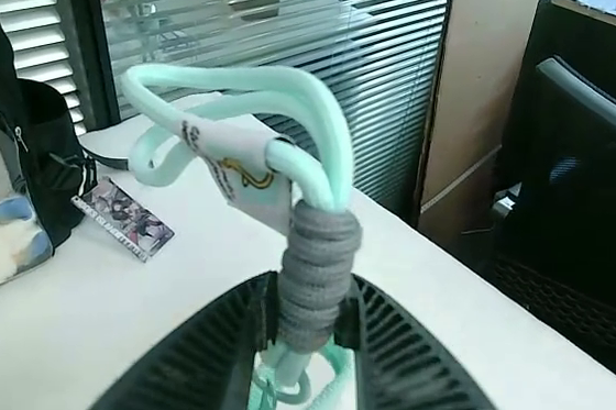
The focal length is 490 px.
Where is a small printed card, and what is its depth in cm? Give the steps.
Position in the image: (117, 211)
Opposite edges: (91, 190), (160, 248)
Span in the image = sqrt((160 - 91)**2 + (248 - 190)**2) = 90 px
Physical span ~ 9.9 cm
Depth = focal length * physical span / span in the image = 490 * 9.9 / 90 = 53.9 cm
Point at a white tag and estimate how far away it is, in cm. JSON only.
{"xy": [231, 150], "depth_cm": 12.5}
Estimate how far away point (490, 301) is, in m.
0.533
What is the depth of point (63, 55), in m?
0.621
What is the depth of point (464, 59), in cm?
114.5
